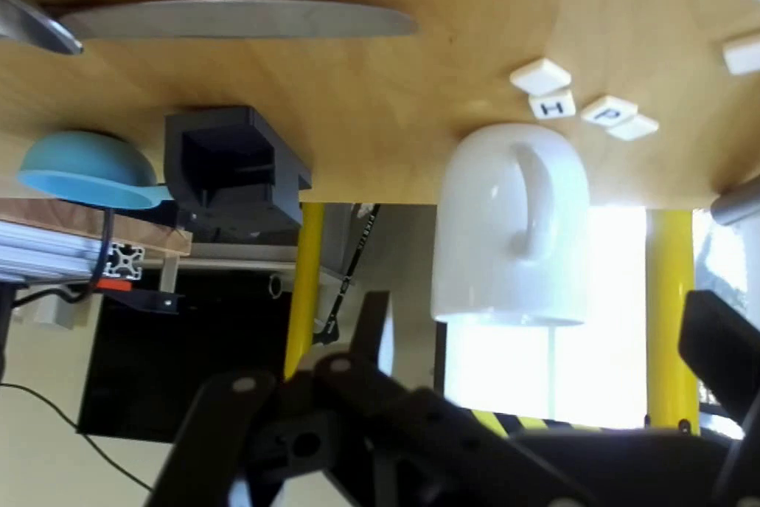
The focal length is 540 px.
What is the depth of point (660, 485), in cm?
8.4
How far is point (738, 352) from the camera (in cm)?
12.9
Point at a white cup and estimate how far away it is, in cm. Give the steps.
Position in the image: (510, 246)
Edge pixels: (508, 325), (514, 124)
Apparent size = √((514 − 508)² + (325 − 124)²) = 201 px
Physical size ≈ 9.9 cm
Distance from the camera = focal length × physical size / apparent size = 540 × 9.9 / 201 = 26.6 cm
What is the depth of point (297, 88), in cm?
25.2
